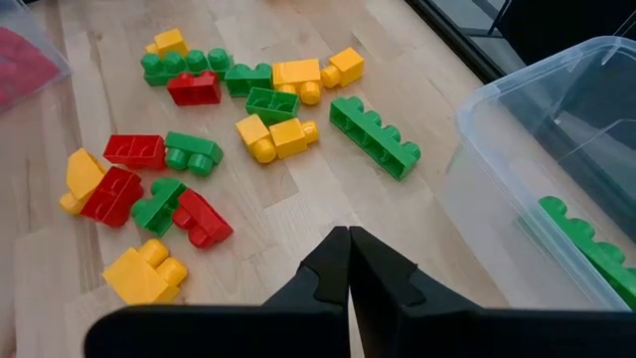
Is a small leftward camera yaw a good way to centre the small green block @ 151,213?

Yes.

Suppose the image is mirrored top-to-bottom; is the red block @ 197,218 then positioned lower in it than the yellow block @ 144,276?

Yes.

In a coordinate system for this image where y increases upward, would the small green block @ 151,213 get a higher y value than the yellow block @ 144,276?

Yes.

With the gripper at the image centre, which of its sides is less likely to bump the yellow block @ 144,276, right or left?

Right.

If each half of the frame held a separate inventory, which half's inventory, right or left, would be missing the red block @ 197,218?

Right.

